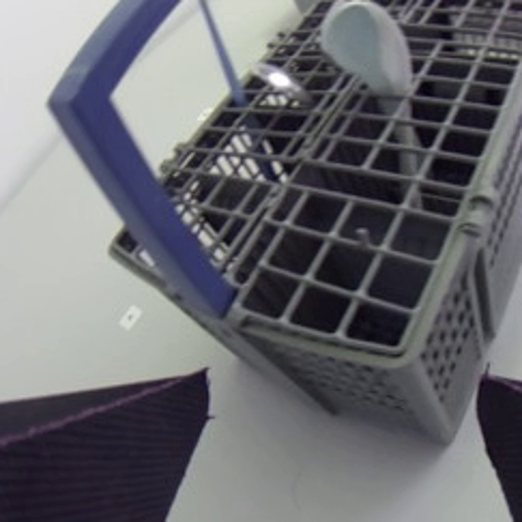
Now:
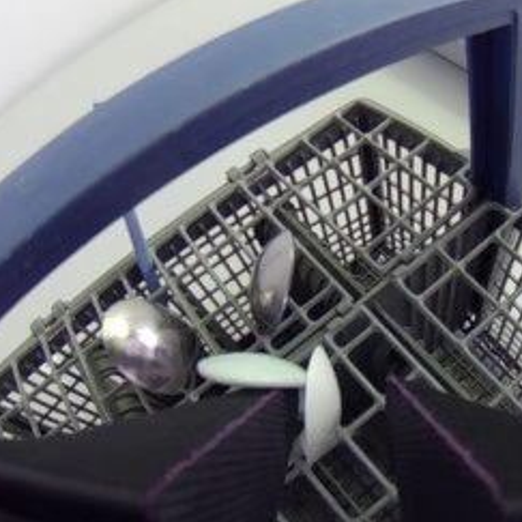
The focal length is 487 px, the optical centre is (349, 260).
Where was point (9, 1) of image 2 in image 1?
[2, 90]
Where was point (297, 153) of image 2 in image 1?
[304, 23]
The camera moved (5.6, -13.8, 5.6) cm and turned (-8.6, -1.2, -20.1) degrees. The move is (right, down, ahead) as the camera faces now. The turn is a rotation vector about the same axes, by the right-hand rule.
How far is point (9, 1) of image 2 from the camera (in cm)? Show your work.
In image 1: (2, 90)
Lens distortion: too large to triangulate
Depth by eye ≈ 39.3 cm
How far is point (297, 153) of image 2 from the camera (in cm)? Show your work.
In image 1: (304, 23)
Lens distortion: too large to triangulate
Depth by eye ≈ 18.7 cm
